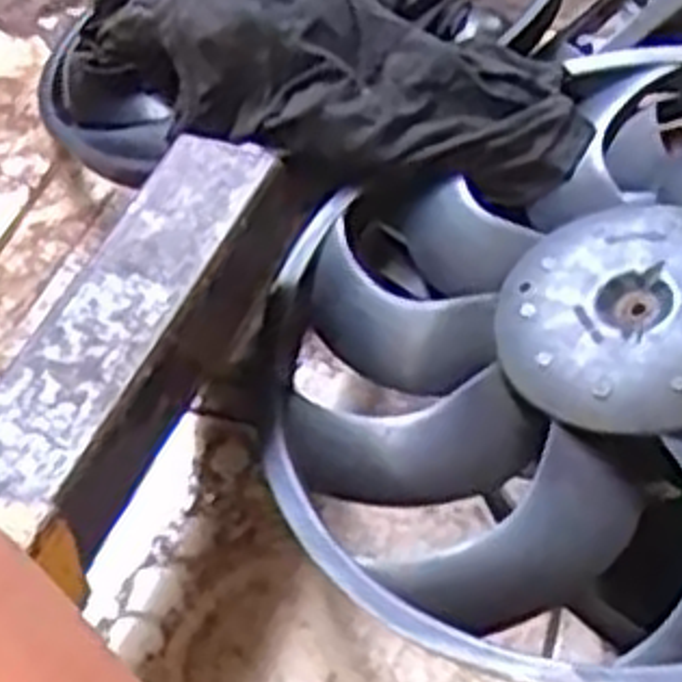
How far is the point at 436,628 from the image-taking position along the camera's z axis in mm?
619

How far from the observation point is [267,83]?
838 millimetres

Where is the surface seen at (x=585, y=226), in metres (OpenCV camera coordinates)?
(0.133, -0.062, 0.736)

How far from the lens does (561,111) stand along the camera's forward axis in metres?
0.794

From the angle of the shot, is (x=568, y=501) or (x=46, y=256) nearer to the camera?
(x=568, y=501)

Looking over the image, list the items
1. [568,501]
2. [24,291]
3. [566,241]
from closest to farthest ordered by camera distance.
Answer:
[568,501], [566,241], [24,291]

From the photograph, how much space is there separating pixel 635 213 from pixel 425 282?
130 mm

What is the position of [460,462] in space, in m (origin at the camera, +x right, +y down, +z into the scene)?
(0.060, 0.061, 0.696)

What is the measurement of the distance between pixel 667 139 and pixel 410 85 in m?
0.227

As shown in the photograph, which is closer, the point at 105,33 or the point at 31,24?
the point at 105,33

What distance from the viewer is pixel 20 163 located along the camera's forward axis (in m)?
0.974

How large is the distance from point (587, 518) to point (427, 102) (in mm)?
290

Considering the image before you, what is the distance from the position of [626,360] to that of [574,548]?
9.6 centimetres

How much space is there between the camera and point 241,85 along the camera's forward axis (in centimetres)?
84.7

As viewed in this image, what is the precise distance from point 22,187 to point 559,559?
0.496 metres

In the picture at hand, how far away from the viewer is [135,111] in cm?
95.8

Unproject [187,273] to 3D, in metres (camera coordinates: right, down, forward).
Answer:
(-0.074, -0.033, 0.671)

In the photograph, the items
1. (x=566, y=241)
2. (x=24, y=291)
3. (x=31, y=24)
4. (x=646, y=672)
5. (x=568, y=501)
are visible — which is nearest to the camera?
(x=646, y=672)

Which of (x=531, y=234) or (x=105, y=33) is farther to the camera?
(x=105, y=33)

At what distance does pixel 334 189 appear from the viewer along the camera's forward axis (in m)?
0.829

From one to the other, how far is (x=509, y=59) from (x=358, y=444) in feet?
0.871

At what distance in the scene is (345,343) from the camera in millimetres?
759

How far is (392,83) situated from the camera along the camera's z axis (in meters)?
0.819
